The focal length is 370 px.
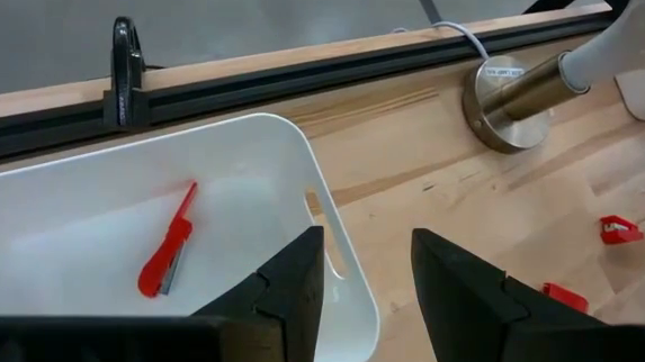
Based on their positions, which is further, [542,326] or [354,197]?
[354,197]

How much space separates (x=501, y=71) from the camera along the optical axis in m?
0.35

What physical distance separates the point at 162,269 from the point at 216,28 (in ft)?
4.10

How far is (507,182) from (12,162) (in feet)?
1.26

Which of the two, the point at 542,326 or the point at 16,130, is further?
the point at 16,130

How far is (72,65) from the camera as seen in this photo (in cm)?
110.2

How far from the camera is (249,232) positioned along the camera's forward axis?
25.5 centimetres

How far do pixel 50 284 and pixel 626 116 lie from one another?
603 mm

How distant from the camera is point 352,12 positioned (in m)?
1.50

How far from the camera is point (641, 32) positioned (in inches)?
8.98

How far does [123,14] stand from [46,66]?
286 mm

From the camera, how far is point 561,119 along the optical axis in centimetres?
39.9

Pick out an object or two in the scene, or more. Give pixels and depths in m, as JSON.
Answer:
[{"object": "white bin", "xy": [254, 183], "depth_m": 0.265}, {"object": "red stapler", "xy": [167, 254], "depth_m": 0.219}]

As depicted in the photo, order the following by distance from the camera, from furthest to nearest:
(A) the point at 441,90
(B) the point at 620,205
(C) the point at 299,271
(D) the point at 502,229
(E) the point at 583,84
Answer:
(B) the point at 620,205
(A) the point at 441,90
(D) the point at 502,229
(E) the point at 583,84
(C) the point at 299,271

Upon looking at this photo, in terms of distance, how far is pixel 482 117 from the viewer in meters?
0.34

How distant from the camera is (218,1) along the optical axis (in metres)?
1.32

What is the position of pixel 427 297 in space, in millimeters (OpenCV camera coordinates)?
(26, 29, 90)

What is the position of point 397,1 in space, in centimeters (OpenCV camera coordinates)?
(33.4, -79.3, 160.4)
